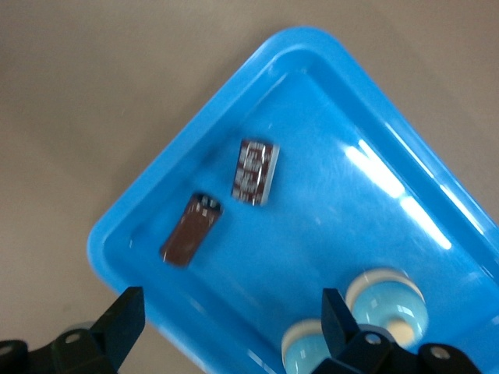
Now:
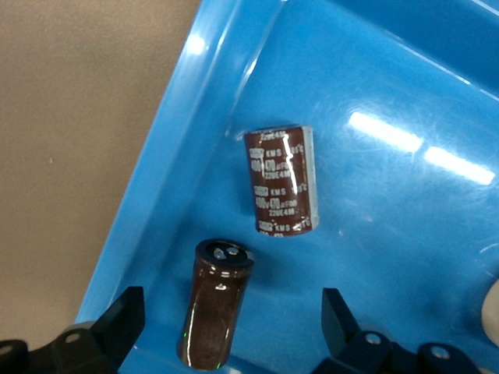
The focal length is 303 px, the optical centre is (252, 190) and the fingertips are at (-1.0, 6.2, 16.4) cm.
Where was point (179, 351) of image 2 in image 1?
[161, 249]
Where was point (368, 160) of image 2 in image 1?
[308, 179]
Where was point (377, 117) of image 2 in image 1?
[321, 156]
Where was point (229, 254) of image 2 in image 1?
[210, 204]
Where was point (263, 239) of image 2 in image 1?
[233, 204]
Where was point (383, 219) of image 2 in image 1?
[307, 215]
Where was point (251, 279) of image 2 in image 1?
[217, 222]
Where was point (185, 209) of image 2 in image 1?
[190, 173]
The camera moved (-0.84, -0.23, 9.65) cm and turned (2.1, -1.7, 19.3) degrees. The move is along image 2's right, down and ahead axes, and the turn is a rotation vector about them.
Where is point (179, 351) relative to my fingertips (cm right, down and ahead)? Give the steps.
In image 1: (161, 249)
Lens distortion: small
Without the rotation = (161, 249) rotated by (-2.1, 1.7, -19.3) degrees = (196, 285)
Disparity in y = 285 - 351 = -66 px
Pixels from centre = 285 - 190 = 95 px
Depth = (focal length * move down - pixels from centre * move ahead) / disparity = (303 * (-0.23) - 95 * 9.65) / (-66) = (-69.69 - 916.75) / (-66) = -986.44 / (-66) = 14.9 cm
Right of the camera = (x - centre x) * depth / focal length = (179 - 252) * 14.9 / 303 = -3.6 cm
Down from the camera = (y - centre y) * depth / focal length = (351 - 190) * 14.9 / 303 = 7.9 cm
From the fingertips = (right, down, depth) - fingertips = (-3.6, 7.9, 14.9) - (-1.0, 6.2, 16.4) = (-2.6, 1.7, -1.5) cm
Is that point where the fingertips would close? maybe
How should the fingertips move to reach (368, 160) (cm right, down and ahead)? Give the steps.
In image 1: (308, 179)
Lens distortion: small
Without the rotation = (308, 179) rotated by (-2.1, 1.7, -19.3) degrees = (312, 170)
Disparity in x = 312 - 368 = -56 px
Pixels from centre = 312 - 252 = 60 px
Depth = (focal length * move right - pixels from centre * move ahead) / disparity = (303 * (-0.84) - 60 * 9.65) / (-56) = (-254.52 - 579) / (-56) = -833.52 / (-56) = 14.9 cm
Right of the camera = (x - centre x) * depth / focal length = (368 - 252) * 14.9 / 303 = 5.7 cm
Down from the camera = (y - centre y) * depth / focal length = (160 - 190) * 14.9 / 303 = -1.5 cm
From the fingertips = (right, down, depth) - fingertips = (5.7, -1.5, 14.9) - (-1.0, 6.2, 16.4) = (6.7, -7.7, -1.5) cm
Is that point where the fingertips would close? no
